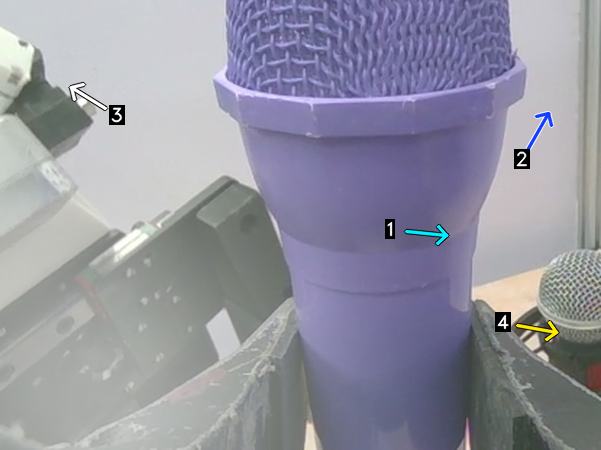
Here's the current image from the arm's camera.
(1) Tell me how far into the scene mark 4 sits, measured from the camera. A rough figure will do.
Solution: 13 in
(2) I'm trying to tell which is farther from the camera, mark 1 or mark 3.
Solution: mark 3
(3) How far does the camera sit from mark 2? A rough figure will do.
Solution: 31 in
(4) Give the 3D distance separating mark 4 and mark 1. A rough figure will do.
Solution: 11 in
